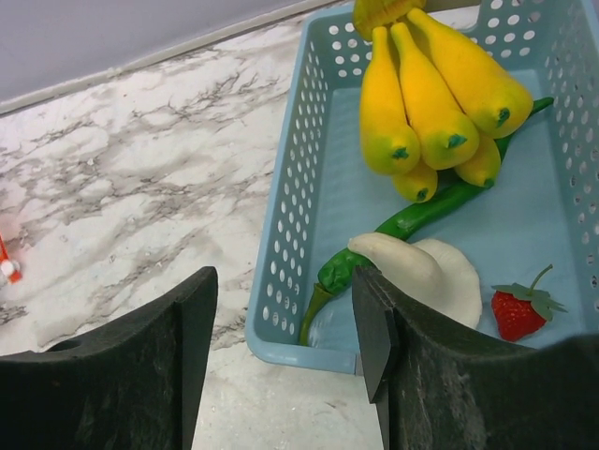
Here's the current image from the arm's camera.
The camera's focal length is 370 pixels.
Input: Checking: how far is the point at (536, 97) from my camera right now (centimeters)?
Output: 31.6
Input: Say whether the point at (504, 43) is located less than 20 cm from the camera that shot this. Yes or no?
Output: No
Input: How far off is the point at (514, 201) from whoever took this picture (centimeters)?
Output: 28.2
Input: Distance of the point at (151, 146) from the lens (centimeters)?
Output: 43.0
